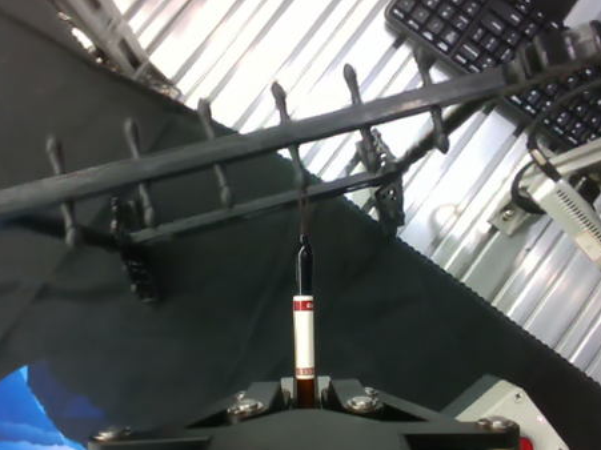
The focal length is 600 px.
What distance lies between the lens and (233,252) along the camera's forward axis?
61.6cm

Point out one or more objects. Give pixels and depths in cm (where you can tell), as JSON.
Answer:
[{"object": "pen rack", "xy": [284, 139], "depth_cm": 27.7}, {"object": "brush", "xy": [301, 320]}, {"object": "keyboard", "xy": [487, 27], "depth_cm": 63.4}]

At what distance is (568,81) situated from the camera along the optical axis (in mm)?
633

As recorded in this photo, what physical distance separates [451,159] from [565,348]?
0.230 metres

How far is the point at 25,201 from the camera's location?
0.270 m

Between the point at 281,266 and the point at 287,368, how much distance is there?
0.334 ft

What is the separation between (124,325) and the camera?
60.5 centimetres

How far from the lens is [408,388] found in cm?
61.1

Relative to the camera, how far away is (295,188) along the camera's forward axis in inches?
24.57

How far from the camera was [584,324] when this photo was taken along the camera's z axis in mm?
627

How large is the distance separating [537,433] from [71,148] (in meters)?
0.520

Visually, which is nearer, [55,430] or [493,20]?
[55,430]

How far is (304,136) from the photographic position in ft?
0.912

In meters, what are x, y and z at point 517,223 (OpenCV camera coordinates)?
(0.227, -0.002, 0.624)

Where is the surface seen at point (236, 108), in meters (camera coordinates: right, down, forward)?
(-0.067, -0.122, 0.634)

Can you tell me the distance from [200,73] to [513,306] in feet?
1.343
